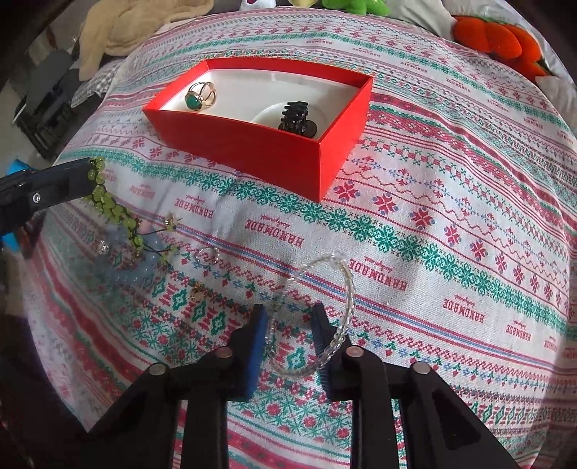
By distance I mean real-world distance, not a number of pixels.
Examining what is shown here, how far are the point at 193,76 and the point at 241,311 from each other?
23.2 centimetres

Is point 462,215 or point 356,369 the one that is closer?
point 356,369

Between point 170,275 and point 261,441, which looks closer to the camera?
point 261,441

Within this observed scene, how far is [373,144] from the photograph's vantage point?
158 millimetres

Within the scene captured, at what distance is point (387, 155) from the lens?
152 millimetres

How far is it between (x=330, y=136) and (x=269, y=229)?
69 millimetres

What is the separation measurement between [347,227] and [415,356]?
9.4 centimetres

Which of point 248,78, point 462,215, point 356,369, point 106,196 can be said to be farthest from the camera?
point 248,78

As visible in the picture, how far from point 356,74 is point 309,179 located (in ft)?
0.313

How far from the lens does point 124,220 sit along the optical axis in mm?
100

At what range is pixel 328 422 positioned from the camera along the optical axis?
9.8 centimetres

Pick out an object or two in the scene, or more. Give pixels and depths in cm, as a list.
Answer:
- bedspread (414,231): 13.1 cm

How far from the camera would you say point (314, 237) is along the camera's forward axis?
0.450ft

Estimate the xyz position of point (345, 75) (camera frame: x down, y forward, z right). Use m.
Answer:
(-0.134, 0.124, 0.042)

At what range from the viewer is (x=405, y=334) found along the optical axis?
116 mm

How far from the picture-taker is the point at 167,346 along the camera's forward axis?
125 millimetres

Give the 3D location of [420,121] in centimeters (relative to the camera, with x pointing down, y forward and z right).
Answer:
(-12.4, 15.5, 12.3)

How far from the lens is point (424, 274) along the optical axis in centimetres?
12.2
